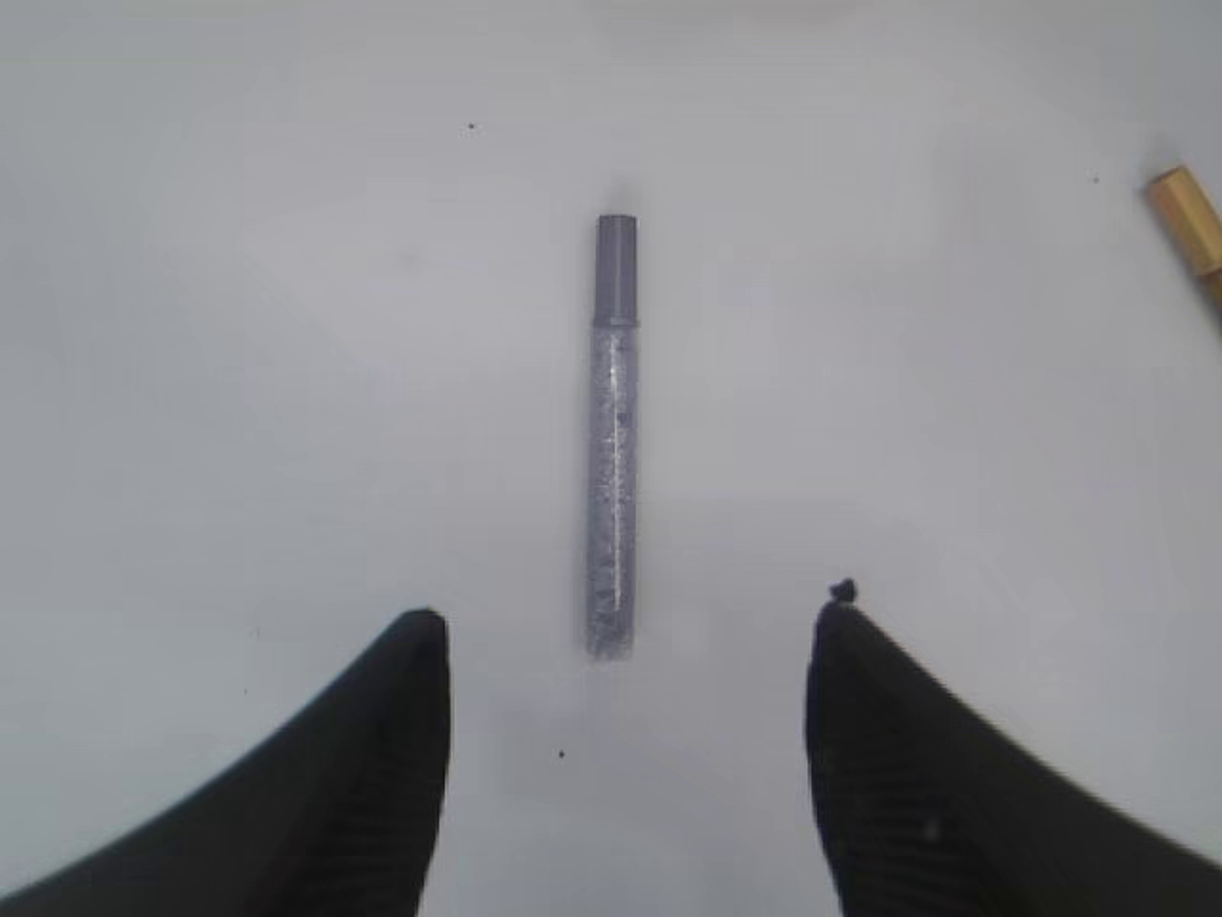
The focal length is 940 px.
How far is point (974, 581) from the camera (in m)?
0.291
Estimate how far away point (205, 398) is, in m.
0.268
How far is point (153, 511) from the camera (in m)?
0.268
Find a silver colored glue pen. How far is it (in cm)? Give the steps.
Position in the image: (613, 342)
Edge pixels: (609, 658), (615, 217)
Size in pixels = sqrt((615 - 609)^2 + (658 - 217)^2) = 441 px
Actual size: about 12.7 cm
Distance = focal length * actual size / size in pixels = 940 * 12.7 / 441 = 27.1 cm
